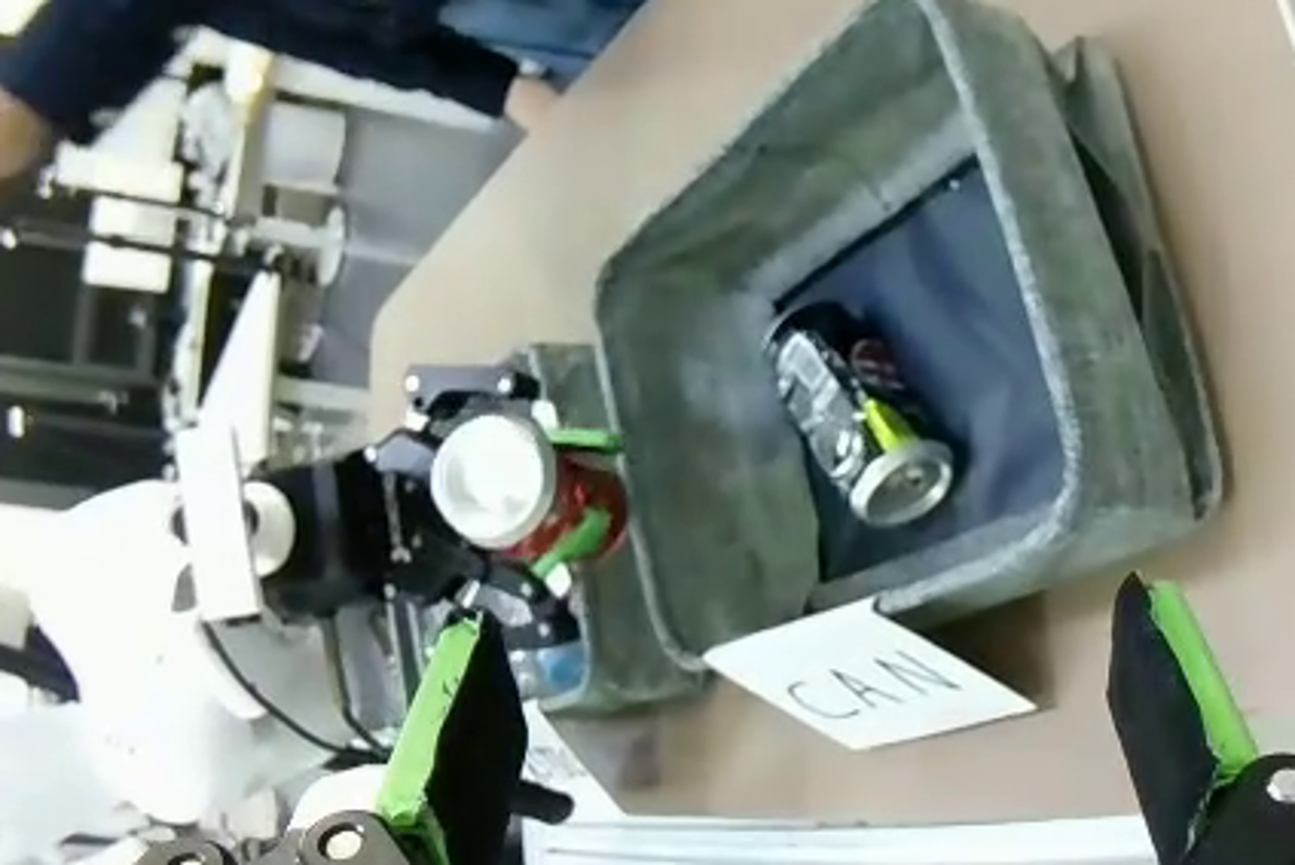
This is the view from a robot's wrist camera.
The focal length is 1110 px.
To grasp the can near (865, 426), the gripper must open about 5.5 centimeters.
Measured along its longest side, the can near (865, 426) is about 11.5 centimeters.
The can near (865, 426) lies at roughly 50.3 centimeters from the camera.
